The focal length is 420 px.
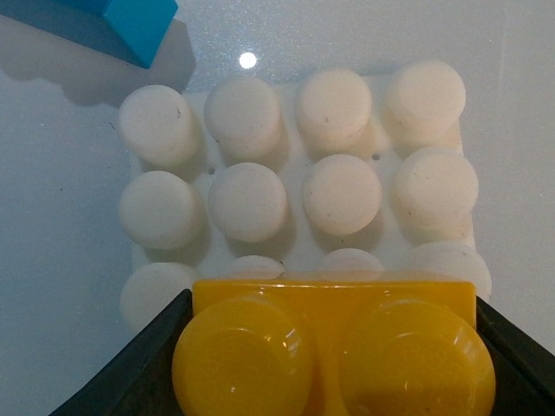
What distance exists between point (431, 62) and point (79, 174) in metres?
0.141

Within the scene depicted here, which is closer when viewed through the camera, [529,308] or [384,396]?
[384,396]

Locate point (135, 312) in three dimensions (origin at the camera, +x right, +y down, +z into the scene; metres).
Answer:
(-0.046, 0.033, 0.134)

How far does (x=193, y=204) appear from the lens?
0.142 meters

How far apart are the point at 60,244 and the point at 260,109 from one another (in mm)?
98

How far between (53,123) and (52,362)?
9.7 cm

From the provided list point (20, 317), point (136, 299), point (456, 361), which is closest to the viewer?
point (456, 361)

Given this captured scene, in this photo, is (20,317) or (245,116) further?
(20,317)

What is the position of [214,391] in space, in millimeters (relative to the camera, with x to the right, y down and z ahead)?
(-11, 31, 70)

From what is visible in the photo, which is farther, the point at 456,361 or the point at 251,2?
the point at 251,2

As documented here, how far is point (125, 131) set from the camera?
14.5 cm

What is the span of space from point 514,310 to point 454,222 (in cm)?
4.5

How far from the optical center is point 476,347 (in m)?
0.069

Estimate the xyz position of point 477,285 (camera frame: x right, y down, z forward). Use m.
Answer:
(0.061, 0.024, 0.126)

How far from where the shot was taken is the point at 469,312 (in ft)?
0.256

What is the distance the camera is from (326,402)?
0.257 feet

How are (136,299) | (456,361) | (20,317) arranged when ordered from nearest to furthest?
(456,361) < (136,299) < (20,317)

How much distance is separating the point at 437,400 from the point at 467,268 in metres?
0.071

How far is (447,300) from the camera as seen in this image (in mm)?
78

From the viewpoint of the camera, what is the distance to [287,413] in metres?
0.069

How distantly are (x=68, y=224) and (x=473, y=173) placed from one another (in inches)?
6.01

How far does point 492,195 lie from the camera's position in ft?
0.506

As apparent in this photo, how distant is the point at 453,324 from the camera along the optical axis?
6.9cm
